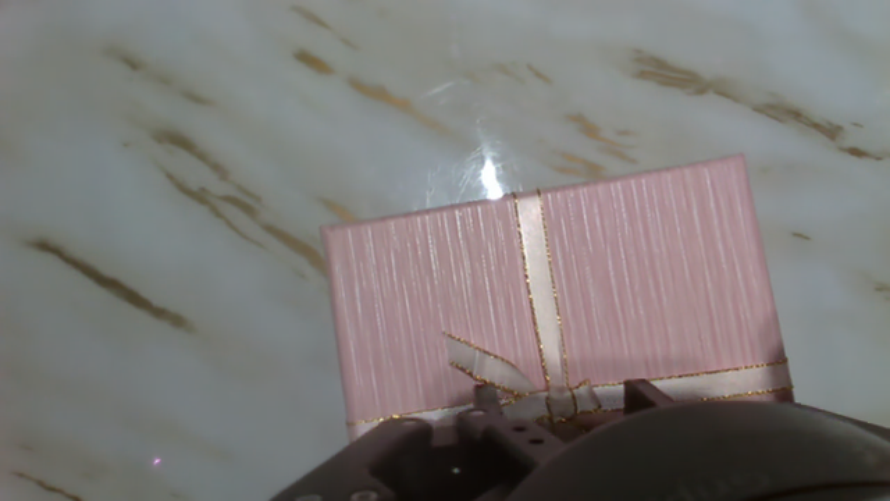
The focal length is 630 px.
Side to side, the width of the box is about 7.8 cm.
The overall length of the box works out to 14.7 cm.
